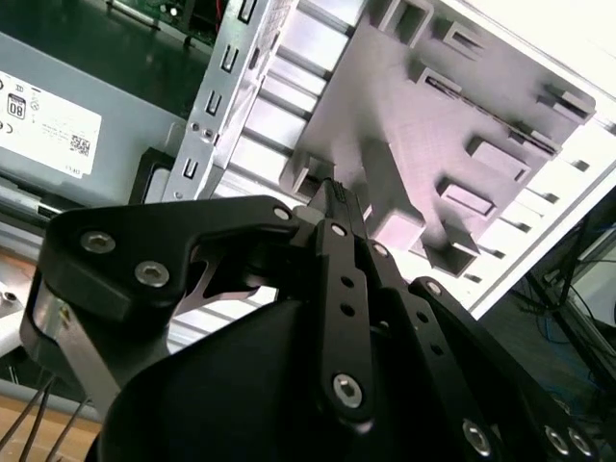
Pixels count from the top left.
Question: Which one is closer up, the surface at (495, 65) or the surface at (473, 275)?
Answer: surface at (495, 65)

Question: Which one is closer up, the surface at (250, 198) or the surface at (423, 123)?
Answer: surface at (250, 198)

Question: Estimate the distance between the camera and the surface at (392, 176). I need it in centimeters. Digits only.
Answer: 29

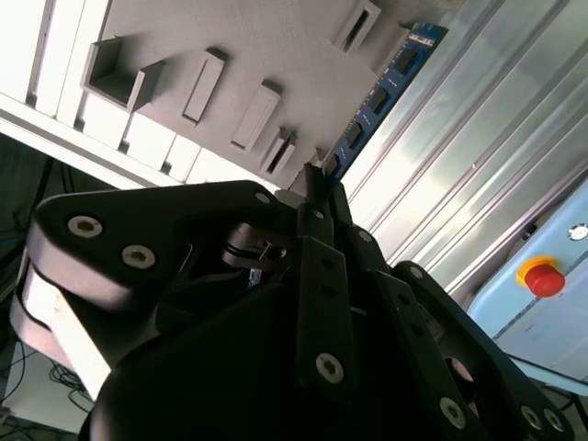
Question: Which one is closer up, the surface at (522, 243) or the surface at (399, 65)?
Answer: surface at (399, 65)

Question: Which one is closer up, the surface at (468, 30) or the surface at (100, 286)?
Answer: surface at (100, 286)

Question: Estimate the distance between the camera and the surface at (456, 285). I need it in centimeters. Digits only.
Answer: 39

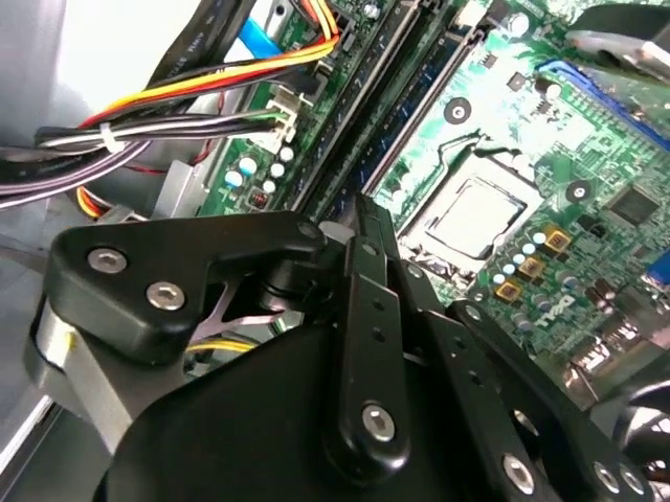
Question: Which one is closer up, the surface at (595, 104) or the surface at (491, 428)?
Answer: surface at (491, 428)

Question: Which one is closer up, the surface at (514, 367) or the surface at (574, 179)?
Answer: surface at (514, 367)

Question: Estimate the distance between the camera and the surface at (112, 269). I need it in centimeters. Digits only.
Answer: 7

